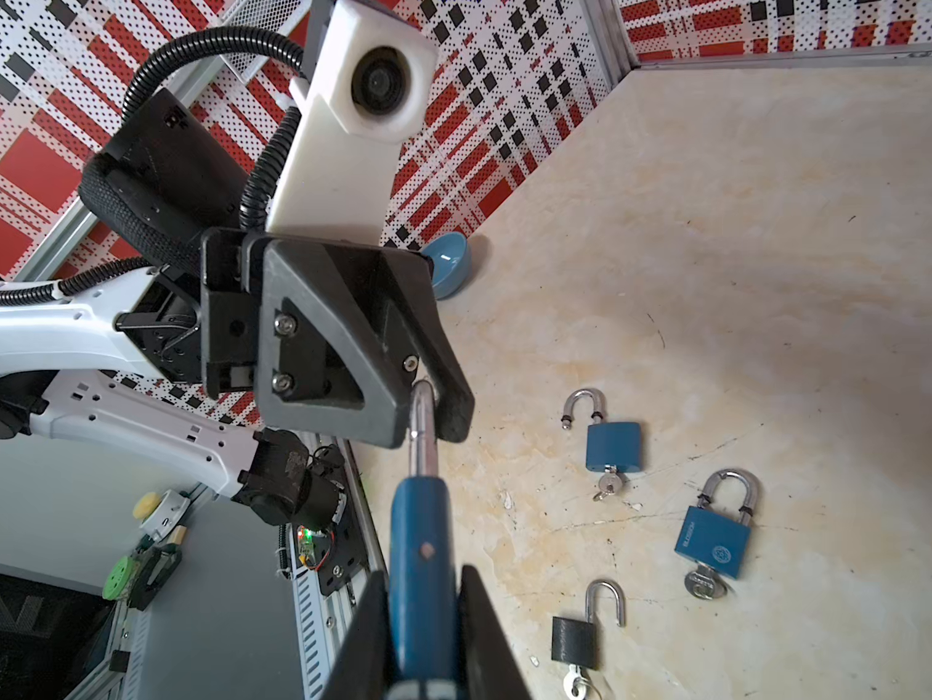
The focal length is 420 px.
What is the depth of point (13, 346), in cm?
30.0
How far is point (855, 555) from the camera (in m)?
0.254
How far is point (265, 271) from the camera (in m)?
0.148
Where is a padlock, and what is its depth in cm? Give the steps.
Pixel: (713, 538)
Opposite edges: (706, 564), (732, 469)
Size in the image = √((732 - 706)² + (564 - 469)²) = 98 px
True size ≈ 7.3 cm
Depth = focal length · true size / size in the image = 420 · 7.3 / 98 = 31.3 cm
